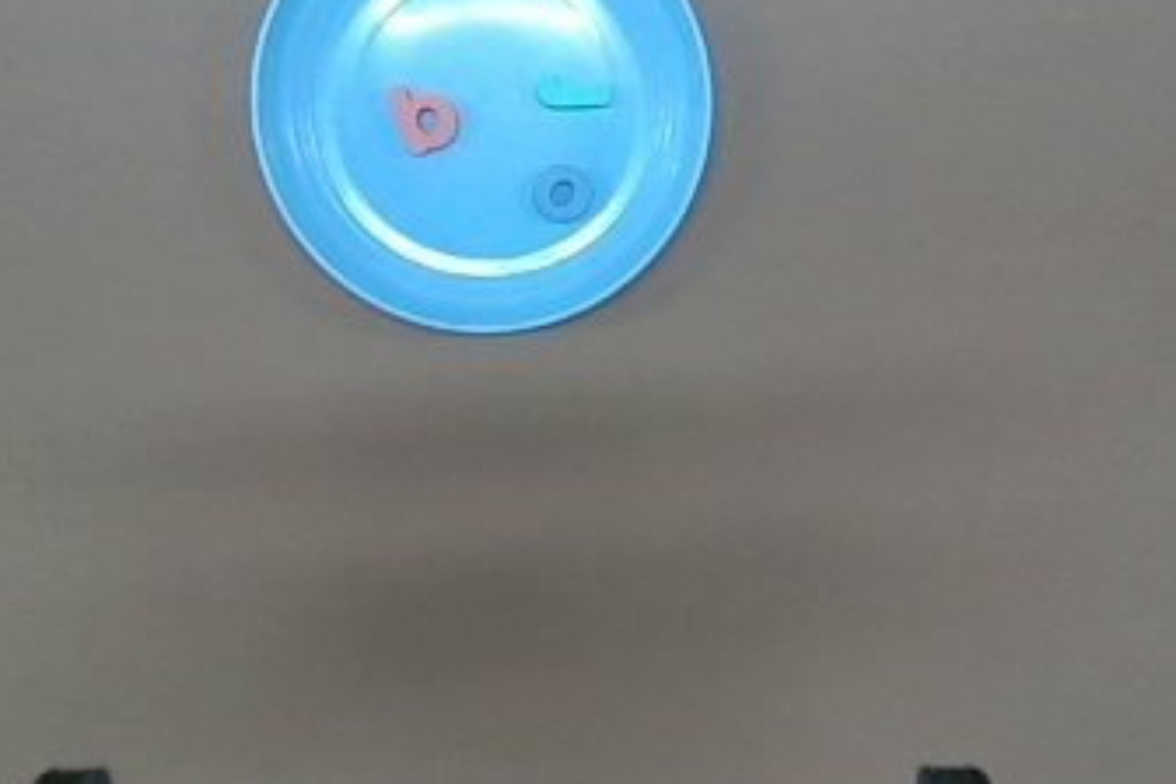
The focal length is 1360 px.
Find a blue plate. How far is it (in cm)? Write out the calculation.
Position in the image: (481, 68)
Endpoints: (253, 101), (712, 101)
Span in pixels = 712 - 253 = 459 px
True span ~ 19.7 cm
Depth = focal length * true span / span in pixels = 1360 * 19.7 / 459 = 58.4 cm
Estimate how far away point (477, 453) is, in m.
0.626
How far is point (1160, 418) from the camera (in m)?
0.637
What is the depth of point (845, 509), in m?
0.636
